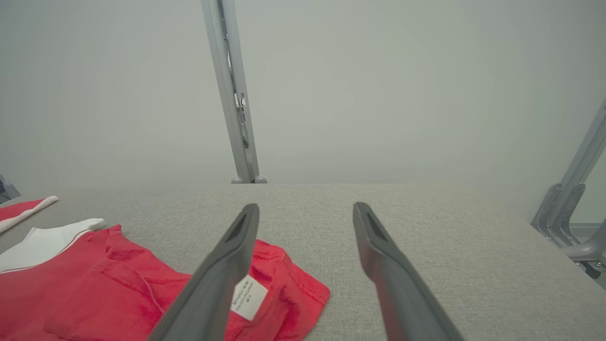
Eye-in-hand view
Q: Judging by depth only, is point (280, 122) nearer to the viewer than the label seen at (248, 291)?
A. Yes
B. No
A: B
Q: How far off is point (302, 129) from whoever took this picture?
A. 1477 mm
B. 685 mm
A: B
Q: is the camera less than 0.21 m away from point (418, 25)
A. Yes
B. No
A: B
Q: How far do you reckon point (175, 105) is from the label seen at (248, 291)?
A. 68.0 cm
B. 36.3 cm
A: A
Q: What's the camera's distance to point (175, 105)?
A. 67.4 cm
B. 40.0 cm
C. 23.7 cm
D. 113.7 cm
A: A
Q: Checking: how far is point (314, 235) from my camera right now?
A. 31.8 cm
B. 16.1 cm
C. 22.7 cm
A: A
